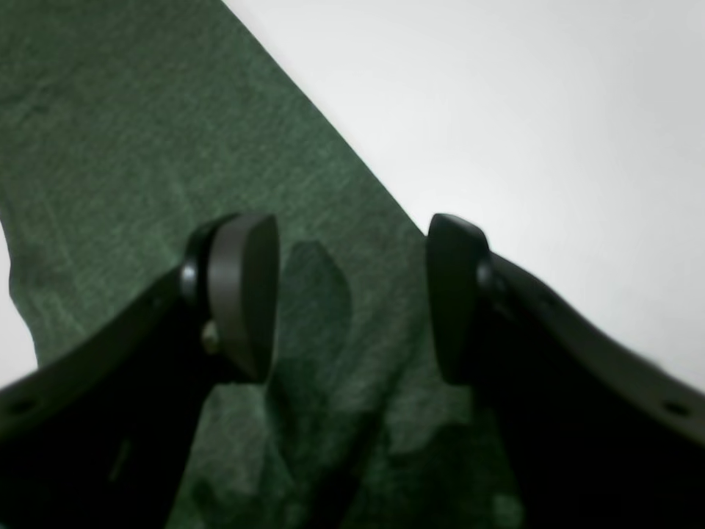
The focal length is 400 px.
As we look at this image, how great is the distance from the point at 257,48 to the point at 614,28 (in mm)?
124

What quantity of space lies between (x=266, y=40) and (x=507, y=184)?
0.108 metres

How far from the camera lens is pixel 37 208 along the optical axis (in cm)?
17.8

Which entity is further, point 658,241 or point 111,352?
point 658,241

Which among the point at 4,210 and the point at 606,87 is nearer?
the point at 606,87

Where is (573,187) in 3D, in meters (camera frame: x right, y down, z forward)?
(0.065, -0.023, 0.115)

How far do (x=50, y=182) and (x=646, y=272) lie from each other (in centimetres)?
22.5

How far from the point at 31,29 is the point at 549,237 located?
25.3cm

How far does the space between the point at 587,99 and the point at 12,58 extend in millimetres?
256

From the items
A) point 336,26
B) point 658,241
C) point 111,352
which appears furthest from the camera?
point 336,26

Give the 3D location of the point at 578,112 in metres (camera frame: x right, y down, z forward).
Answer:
(0.068, -0.046, 0.118)

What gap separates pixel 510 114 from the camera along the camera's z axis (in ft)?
0.406

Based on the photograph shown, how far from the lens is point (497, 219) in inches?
4.77

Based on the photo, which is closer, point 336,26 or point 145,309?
point 145,309

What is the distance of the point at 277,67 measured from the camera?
0.518ft

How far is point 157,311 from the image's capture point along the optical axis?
80 millimetres

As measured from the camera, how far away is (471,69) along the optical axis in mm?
130

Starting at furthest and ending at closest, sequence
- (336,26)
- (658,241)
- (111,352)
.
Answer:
(336,26), (658,241), (111,352)

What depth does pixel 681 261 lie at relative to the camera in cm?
10.4

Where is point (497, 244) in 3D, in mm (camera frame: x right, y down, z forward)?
(44, -6, 120)

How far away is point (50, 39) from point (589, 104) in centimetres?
23.5

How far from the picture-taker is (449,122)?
0.130 meters

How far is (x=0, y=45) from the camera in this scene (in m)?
0.204
